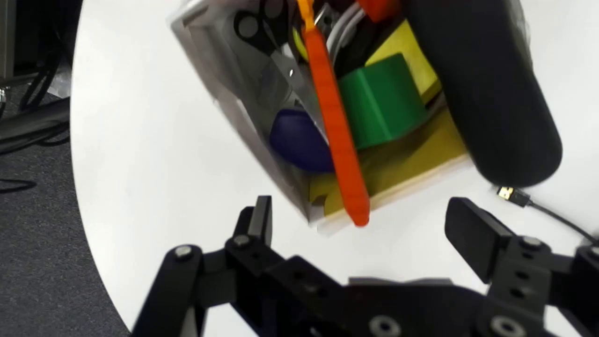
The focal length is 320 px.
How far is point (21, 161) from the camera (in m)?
1.216
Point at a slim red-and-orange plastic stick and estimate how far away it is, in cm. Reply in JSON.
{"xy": [352, 186], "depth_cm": 21.0}
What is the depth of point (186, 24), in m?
0.210
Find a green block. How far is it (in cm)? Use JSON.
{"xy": [385, 110], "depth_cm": 20.4}
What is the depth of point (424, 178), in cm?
23.0
